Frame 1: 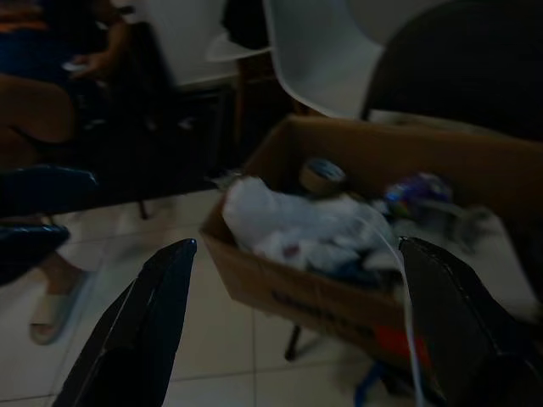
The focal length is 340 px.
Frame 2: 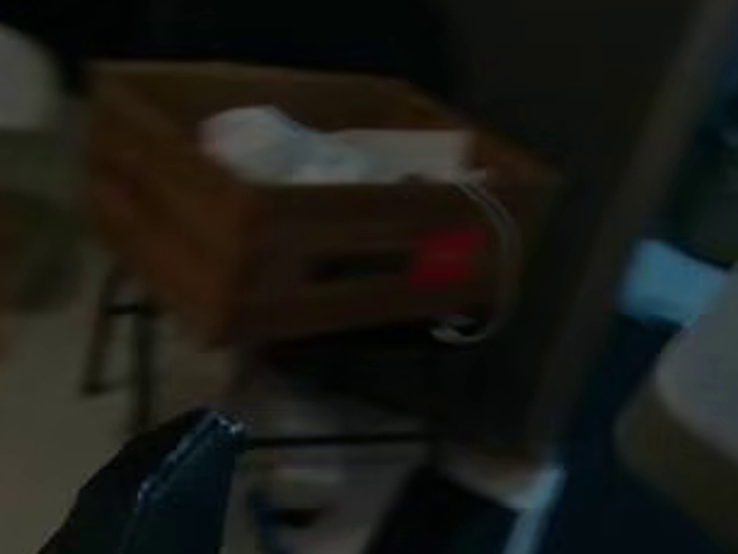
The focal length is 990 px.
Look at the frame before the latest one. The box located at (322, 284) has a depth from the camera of 385mm.
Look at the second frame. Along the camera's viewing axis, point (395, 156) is 1118mm out.
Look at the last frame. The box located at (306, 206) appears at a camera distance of 877mm.
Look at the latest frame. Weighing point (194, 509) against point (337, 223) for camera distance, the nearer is point (194, 509).
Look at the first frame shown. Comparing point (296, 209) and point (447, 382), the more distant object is point (296, 209).
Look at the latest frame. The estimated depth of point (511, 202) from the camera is 1029mm.
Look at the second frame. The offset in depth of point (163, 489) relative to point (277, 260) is -801mm.
